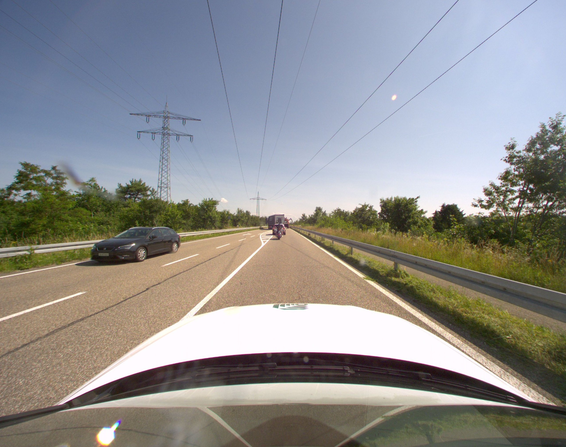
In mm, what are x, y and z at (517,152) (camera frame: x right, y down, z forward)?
(14254, -4231, 12661)

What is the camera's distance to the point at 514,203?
15.4m

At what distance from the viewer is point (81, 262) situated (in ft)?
29.2

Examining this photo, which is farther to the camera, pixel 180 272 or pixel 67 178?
pixel 67 178

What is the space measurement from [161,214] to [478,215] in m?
30.5

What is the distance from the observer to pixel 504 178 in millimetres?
12893

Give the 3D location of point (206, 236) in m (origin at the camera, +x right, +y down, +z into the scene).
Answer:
(-8.50, 1.38, 24.08)

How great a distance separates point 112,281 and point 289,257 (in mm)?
6254

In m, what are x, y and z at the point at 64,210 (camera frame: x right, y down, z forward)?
(-16.81, -1.03, 16.84)

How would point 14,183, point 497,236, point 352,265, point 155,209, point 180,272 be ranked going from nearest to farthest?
point 180,272 → point 352,265 → point 497,236 → point 14,183 → point 155,209

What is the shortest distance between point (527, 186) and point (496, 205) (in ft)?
11.1

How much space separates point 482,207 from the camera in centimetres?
1680

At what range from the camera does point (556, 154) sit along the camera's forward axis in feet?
36.7

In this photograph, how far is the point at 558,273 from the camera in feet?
16.0

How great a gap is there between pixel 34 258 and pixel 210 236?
659 inches

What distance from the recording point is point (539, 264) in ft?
17.1

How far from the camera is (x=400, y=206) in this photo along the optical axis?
27228 millimetres

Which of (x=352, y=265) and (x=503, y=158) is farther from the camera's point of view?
(x=503, y=158)

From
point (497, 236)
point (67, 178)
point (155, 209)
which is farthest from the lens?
point (155, 209)

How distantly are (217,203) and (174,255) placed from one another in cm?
2929

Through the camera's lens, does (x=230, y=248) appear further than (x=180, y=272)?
Yes

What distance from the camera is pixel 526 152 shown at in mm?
13854

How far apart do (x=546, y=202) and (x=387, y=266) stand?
15.5m
